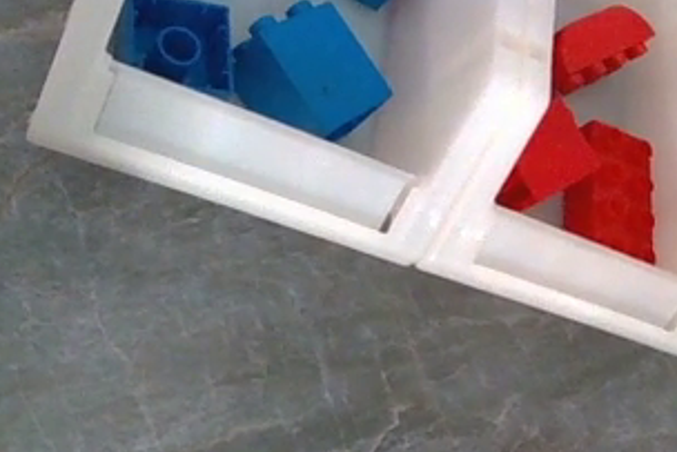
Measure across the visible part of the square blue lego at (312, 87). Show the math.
True span: about 4.5 cm
Edges: (264, 19), (346, 135)
Span in the image = sqrt((346 - 264)^2 + (135 - 19)^2) = 142 px
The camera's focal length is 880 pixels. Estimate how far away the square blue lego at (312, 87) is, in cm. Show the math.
Distance from the camera = focal length * true span / span in the image = 880 * 4.5 / 142 = 27.9 cm
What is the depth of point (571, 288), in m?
0.301
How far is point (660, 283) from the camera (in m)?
0.313
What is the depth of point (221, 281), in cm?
27.3
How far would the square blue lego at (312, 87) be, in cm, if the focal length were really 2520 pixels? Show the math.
Distance from the camera = focal length * true span / span in the image = 2520 * 4.5 / 142 = 79.9 cm
